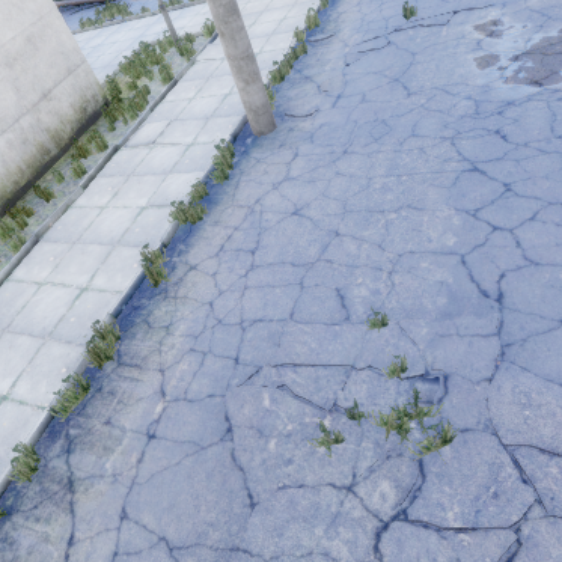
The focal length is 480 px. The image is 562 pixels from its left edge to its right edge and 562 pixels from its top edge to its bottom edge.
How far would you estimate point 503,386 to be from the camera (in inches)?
188

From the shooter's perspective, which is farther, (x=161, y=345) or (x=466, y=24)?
(x=466, y=24)

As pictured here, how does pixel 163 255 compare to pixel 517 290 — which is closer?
pixel 517 290

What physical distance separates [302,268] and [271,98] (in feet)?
16.9

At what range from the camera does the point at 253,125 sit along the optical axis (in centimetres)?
925

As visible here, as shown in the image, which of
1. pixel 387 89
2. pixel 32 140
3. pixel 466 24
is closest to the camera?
pixel 387 89

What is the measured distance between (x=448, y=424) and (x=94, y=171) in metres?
8.83

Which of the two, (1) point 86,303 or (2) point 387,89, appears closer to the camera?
(1) point 86,303

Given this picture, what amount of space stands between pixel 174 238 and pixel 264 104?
316 cm

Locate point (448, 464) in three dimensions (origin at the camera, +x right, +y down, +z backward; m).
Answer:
(1.48, 1.64, -4.45)

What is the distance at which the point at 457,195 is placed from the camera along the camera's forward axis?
676 cm

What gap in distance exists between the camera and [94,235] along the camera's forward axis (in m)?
8.66

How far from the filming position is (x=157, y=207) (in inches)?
343

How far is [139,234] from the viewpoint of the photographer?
8.28 meters

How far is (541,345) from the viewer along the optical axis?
4.99m

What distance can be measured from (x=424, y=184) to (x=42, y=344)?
6.11m

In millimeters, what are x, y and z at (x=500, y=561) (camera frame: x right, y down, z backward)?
(1688, 2165, -3903)

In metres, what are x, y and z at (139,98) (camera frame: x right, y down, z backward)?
(-3.60, -4.62, -11.87)

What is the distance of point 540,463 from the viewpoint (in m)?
4.25

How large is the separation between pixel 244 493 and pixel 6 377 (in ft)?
13.8

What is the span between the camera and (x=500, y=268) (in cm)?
575

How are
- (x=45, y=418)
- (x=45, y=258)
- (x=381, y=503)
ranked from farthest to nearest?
(x=45, y=258) → (x=45, y=418) → (x=381, y=503)

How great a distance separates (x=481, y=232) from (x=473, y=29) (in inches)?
232
